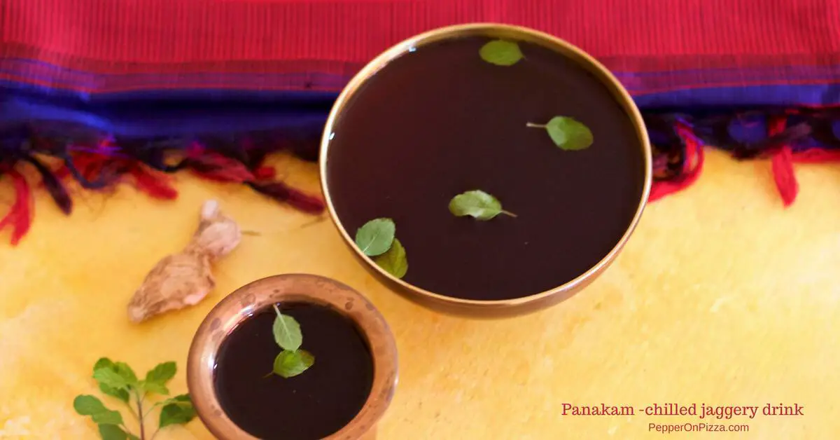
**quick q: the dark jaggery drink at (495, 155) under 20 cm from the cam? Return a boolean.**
false

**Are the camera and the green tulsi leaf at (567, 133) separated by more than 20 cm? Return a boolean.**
true

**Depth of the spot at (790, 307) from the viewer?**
48.8 cm

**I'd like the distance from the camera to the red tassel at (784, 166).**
51.8 cm

